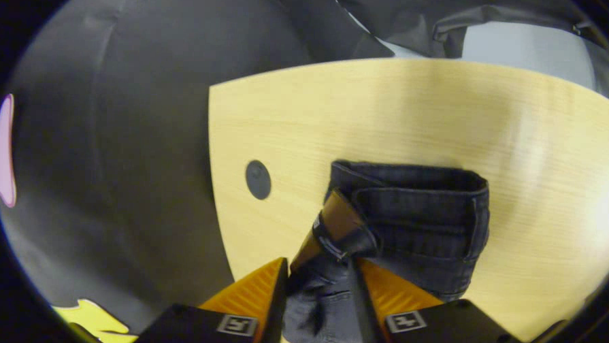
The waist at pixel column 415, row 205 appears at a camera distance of 14 cm.
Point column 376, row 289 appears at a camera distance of 9 cm.
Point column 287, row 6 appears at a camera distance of 32 cm.
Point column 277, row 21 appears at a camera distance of 32 cm.
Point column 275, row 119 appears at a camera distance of 24 cm.
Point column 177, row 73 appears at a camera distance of 26 cm.
